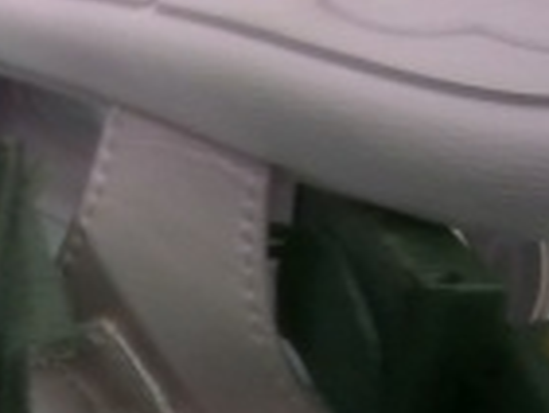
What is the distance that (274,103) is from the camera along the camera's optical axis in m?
0.074

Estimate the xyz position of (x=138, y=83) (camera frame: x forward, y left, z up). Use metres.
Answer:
(0.078, 0.013, 0.011)

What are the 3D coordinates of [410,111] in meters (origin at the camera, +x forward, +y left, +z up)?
(0.075, -0.011, 0.008)

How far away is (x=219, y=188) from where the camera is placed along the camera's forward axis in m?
0.080

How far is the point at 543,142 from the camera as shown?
0.279 ft

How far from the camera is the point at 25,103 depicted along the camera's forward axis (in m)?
0.124

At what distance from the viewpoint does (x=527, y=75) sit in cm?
8.6

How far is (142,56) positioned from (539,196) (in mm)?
37

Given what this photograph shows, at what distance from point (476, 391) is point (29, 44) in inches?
2.12

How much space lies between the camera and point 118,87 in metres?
0.080

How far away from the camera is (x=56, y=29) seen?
0.087 metres

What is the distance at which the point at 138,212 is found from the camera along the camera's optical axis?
0.083 metres

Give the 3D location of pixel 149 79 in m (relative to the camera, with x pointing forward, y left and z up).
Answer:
(0.077, 0.011, 0.012)

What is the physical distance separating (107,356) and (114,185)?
0.060 ft

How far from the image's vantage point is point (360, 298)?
0.083m
